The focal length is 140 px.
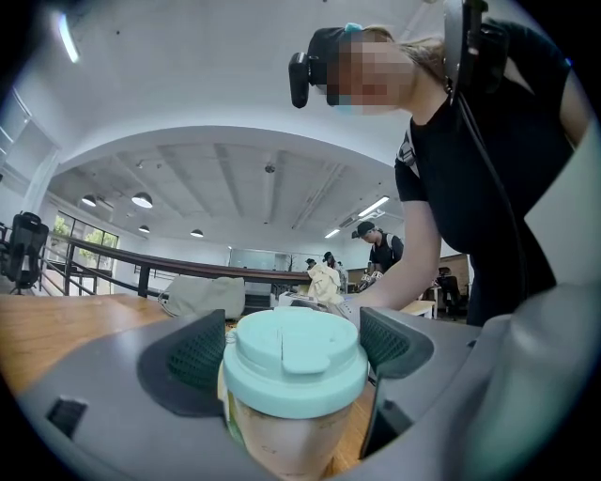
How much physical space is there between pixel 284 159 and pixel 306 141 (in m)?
2.20

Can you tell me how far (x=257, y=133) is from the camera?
1.08m

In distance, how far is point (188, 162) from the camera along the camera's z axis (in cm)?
293.1

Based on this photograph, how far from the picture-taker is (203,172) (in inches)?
133.12

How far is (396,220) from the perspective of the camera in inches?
169.64

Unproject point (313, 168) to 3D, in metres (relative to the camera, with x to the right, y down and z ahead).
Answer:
(0.381, -1.784, 3.314)

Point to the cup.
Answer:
[296,376]

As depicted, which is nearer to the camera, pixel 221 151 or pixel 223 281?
pixel 223 281

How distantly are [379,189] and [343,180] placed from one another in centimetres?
106.0

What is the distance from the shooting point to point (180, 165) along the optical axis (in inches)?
118.43

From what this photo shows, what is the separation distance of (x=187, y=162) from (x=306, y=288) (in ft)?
14.37

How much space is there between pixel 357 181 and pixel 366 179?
25.5cm

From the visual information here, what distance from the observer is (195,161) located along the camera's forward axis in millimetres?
2940

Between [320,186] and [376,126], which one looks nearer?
[376,126]

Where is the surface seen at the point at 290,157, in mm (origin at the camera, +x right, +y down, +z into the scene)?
(-169, -1915, 3012)

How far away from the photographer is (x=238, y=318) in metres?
0.50

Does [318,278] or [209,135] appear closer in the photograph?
[318,278]

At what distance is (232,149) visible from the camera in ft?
9.10
